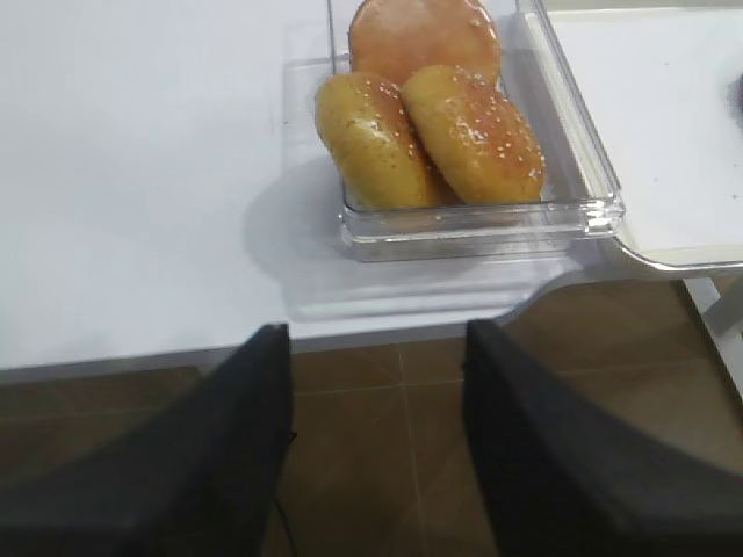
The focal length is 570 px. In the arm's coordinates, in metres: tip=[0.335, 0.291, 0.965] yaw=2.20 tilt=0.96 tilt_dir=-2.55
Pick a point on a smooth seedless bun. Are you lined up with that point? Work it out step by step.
Smooth seedless bun: at (424, 38)
Where the gripper would land if lowered vertically: (355, 505)
Gap right in the picture ~ 0.039 m
Gap up in the picture ~ 0.255 m
Picture right, in the arm's axes = (cos(yaw), sin(yaw)) = (cos(2.20), sin(2.20)) = (-0.589, 0.808)
Picture up, in the arm's axes = (-sin(yaw), cos(yaw)) = (-0.808, -0.589)
Move = gap right * picture right + gap up * picture up = 0.039 * (-0.589, 0.808) + 0.255 * (-0.808, -0.589) = (-0.229, -0.119) m
Goal = tip + move = (0.335, 0.291) + (-0.229, -0.119) = (0.106, 0.172) m
Length of the move = sqrt((-0.229)**2 + (-0.119)**2) = 0.258 m
Lined up (within 0.02 m)? 0.258 >= 0.02, so no
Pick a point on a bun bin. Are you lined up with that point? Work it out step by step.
Bun bin: at (581, 187)
Where the gripper would land if lowered vertically: (355, 505)
Gap right in the picture ~ 0.117 m
Gap up in the picture ~ 0.151 m
Picture right, in the arm's axes = (cos(yaw), sin(yaw)) = (cos(2.20), sin(2.20)) = (-0.589, 0.808)
Picture up, in the arm's axes = (-sin(yaw), cos(yaw)) = (-0.808, -0.589)
Move = gap right * picture right + gap up * picture up = 0.117 * (-0.589, 0.808) + 0.151 * (-0.808, -0.589) = (-0.191, 0.006) m
Goal = tip + move = (0.335, 0.291) + (-0.191, 0.006) = (0.144, 0.297) m
Length of the move = sqrt((-0.191)**2 + 0.006**2) = 0.191 m
Lined up (within 0.02 m)? 0.191 >= 0.02, so no
